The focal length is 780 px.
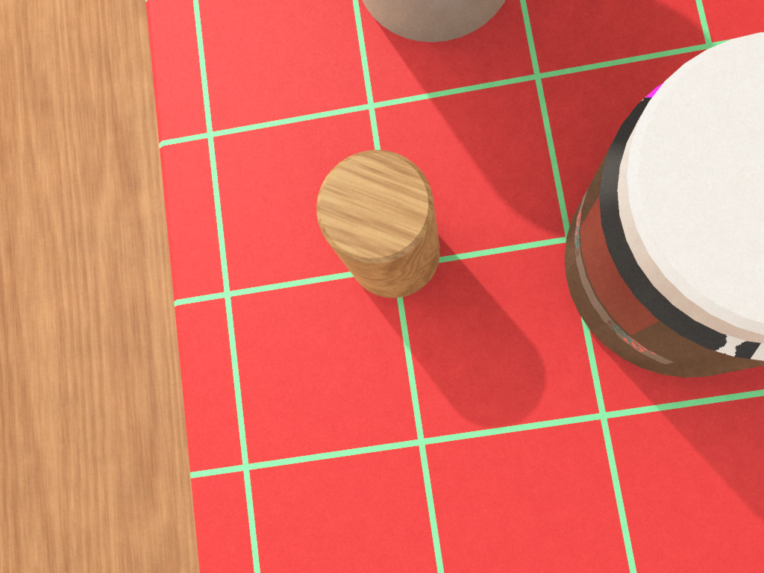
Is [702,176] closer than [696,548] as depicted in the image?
Yes

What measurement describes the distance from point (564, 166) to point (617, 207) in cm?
8.6

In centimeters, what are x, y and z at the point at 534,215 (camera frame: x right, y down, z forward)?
(5.2, -2.4, 26.8)

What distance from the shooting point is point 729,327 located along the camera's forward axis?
16.9 cm

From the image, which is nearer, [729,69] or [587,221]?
[729,69]

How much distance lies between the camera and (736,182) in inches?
6.64

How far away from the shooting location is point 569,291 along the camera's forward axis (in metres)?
0.256

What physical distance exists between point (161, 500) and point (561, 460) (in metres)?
0.905

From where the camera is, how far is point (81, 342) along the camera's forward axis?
43.37 inches

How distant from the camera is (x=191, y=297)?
0.275 m

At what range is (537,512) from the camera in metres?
0.251

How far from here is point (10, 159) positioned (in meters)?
1.162

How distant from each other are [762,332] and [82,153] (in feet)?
3.728

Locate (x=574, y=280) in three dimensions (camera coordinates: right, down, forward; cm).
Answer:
(6.0, -0.2, 24.2)

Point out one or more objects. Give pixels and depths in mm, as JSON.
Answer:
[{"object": "cylinder", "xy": [381, 221], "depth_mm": 209}]

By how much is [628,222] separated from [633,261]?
1.2 cm

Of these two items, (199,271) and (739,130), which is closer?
(739,130)

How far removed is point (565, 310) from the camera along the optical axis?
261 mm
